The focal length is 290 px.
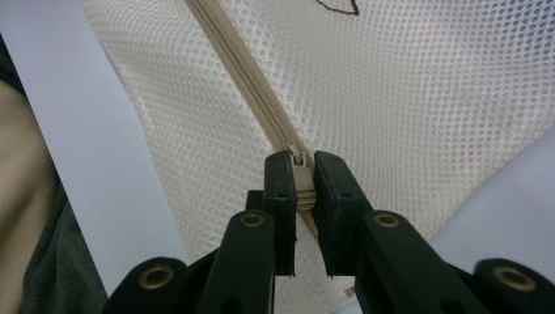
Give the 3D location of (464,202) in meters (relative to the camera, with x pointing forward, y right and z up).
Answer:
(0.152, 0.101, -0.024)

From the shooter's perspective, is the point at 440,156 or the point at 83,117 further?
the point at 83,117

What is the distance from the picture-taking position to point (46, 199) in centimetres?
23.3

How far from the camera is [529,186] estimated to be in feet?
0.51

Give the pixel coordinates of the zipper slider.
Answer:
(301, 179)

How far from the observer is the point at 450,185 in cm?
14.6

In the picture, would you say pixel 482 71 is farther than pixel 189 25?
Yes

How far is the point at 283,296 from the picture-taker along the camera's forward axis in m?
0.11

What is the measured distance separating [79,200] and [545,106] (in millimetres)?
259

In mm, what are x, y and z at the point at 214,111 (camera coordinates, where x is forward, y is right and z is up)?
(115, -25, 18)

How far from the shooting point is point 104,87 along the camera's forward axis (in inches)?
7.48

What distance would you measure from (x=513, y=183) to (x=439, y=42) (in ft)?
0.30

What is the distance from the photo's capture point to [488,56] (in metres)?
0.16

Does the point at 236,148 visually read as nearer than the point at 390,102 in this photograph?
Yes

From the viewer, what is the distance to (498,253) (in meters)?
0.15

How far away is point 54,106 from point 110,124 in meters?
0.04

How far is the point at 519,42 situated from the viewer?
0.16m

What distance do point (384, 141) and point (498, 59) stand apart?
0.272 feet
